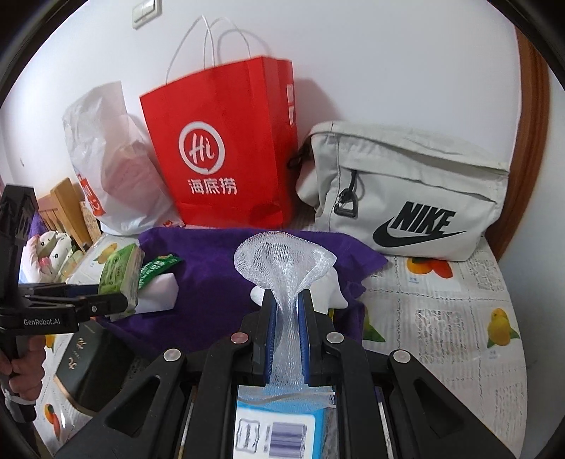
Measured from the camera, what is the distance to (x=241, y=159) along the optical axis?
0.932ft

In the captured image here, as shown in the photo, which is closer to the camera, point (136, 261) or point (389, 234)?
point (136, 261)

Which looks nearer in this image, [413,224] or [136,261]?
[136,261]

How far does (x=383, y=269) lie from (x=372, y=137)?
183 mm

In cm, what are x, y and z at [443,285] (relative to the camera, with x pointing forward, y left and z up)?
(25.5, -23.1, -6.7)

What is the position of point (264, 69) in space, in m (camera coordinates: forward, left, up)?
(0.201, 0.027, 0.205)

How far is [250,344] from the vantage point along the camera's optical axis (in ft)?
0.236

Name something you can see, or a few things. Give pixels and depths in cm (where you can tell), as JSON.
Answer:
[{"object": "white foam net sleeve", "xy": [284, 261]}, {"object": "grey fabric bag", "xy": [406, 191], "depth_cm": 24.2}, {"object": "blue box", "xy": [279, 427]}]

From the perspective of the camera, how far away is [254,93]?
0.221 metres

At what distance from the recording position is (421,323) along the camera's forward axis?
220 millimetres

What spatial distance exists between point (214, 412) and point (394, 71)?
0.435 meters

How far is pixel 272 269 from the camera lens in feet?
0.423

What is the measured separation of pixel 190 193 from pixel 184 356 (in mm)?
341

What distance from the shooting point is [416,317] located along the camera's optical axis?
0.228 m

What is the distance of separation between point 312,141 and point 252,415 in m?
0.315

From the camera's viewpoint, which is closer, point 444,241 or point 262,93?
point 262,93

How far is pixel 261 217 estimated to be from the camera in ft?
1.125

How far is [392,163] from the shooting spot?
0.238 metres
